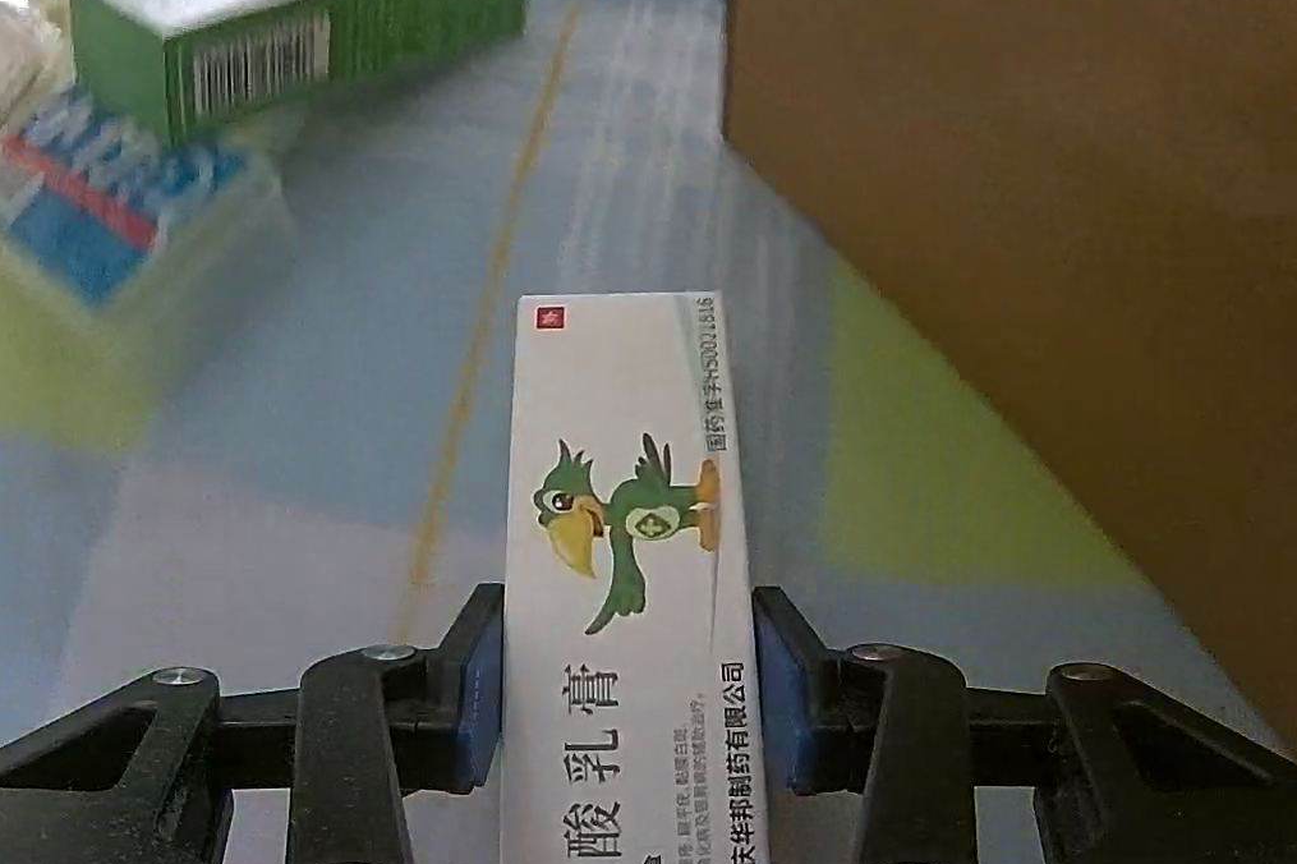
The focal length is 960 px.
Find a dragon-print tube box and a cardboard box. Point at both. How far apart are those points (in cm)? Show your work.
Dragon-print tube box: pixel (629, 772), depth ≈ 11.5 cm
Cardboard box: pixel (1224, 86), depth ≈ 9.9 cm
Offset in the image plane ≈ 11.5 cm
Depth offset = 11.5 − 9.9 = 1.6 cm
Distance = √(offset in the image plane² + depth offset²) = √(11.5² + 1.6²) = 11.6 cm
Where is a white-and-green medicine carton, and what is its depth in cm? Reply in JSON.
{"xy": [188, 33], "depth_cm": 16.8}
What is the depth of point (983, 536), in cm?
17.3
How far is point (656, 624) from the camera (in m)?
0.12
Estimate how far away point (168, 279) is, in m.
0.18
